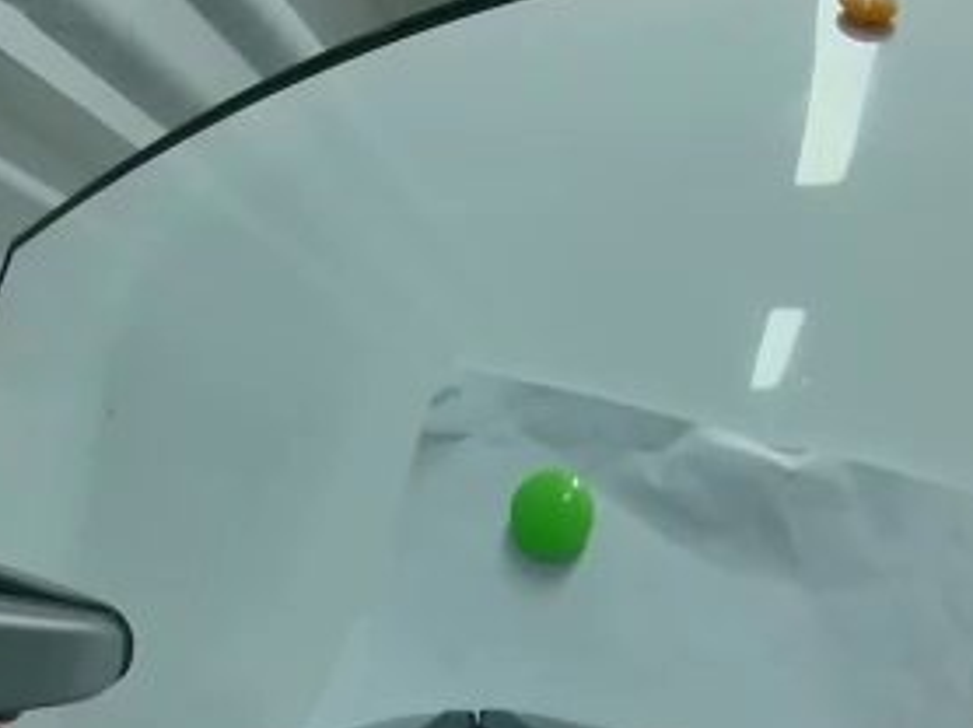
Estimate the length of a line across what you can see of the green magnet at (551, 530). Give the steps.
Real size ≈ 3.2 cm
Edges: (551, 470), (551, 565)
Size in the image = 565 - 470 = 95 px
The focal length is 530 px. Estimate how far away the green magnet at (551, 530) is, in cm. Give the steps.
Depth = focal length × real size / size in the image = 530 × 3.2 / 95 = 17.9 cm
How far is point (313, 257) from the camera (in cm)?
27.1
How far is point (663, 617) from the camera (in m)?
0.161
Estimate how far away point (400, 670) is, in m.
0.190
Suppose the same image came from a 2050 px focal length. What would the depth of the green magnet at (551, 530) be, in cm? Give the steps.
Depth = focal length × real size / size in the image = 2050 × 3.2 / 95 = 69.1 cm
